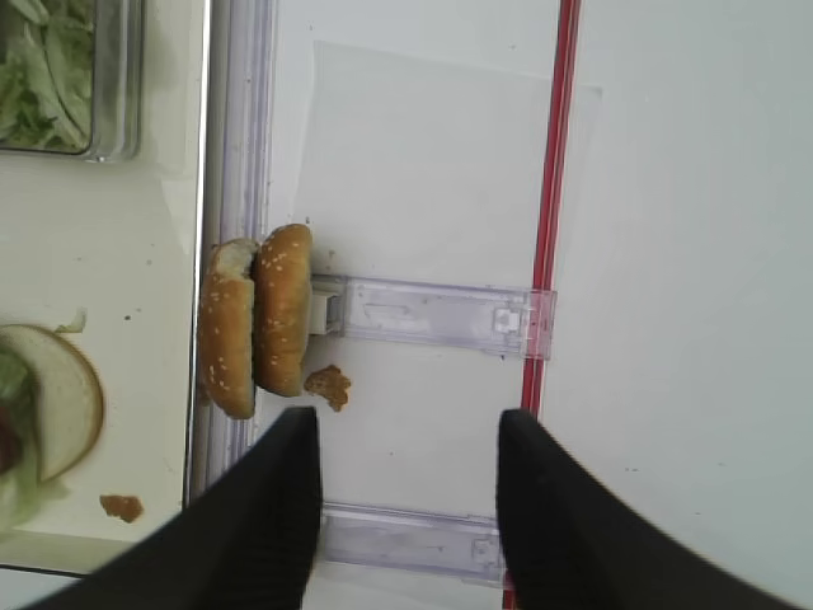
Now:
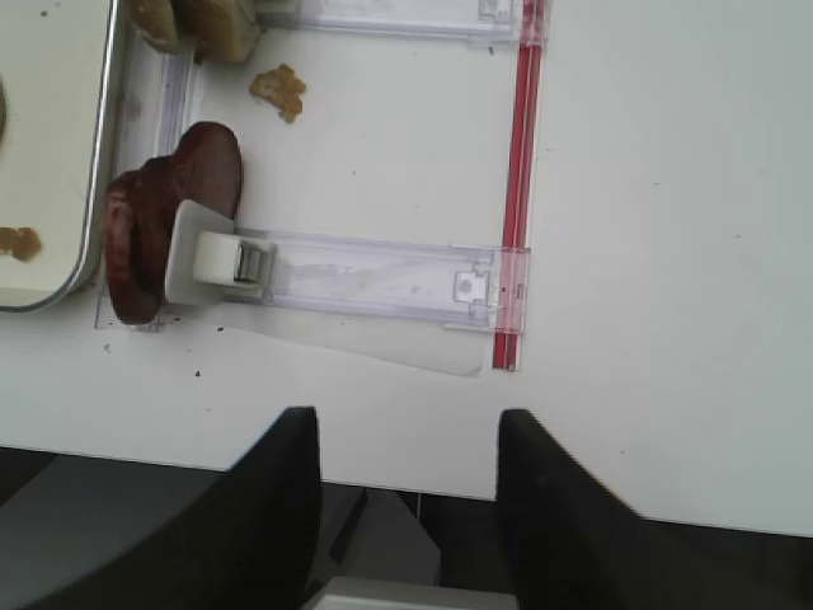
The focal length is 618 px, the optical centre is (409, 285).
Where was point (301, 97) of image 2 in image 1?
[347, 390]
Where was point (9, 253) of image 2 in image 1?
[118, 517]
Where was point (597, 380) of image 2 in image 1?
out of view
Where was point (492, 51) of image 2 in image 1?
[503, 357]
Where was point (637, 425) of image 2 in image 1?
out of view
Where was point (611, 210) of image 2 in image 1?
hidden
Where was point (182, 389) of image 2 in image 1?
out of view
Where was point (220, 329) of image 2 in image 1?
hidden
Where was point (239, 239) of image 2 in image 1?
hidden
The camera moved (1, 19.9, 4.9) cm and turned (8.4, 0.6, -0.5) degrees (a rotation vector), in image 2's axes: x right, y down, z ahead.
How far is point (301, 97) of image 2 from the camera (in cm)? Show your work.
In image 1: (347, 390)
Lens distortion: small
Corrected for the turn = (347, 390) rotated by (-8.4, -0.6, 0.5) degrees = (337, 486)
Shift in y = 486 - 97 = 389 px
Pixels from centre = 486 - 285 = 201 px
Depth = (focal length * move down - pixels from centre * move ahead) / shift = (618 * 19.9 - 201 * 4.9) / 389 = (12298.2 - 984.9) / 389 = 11313.3 / 389 = 29.1 cm
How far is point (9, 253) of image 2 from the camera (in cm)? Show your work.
In image 1: (118, 517)
Lens distortion: small
Corrected for the turn = (118, 517) rotated by (-8.4, -0.6, 0.5) degrees = (87, 626)
Shift in y = 626 - 253 = 373 px
Pixels from centre = 626 - 285 = 341 px
Depth = (focal length * move down - pixels from centre * move ahead) / shift = (618 * 19.9 - 341 * 4.9) / 373 = (12298.2 - 1670.9) / 373 = 10627.3 / 373 = 28.5 cm
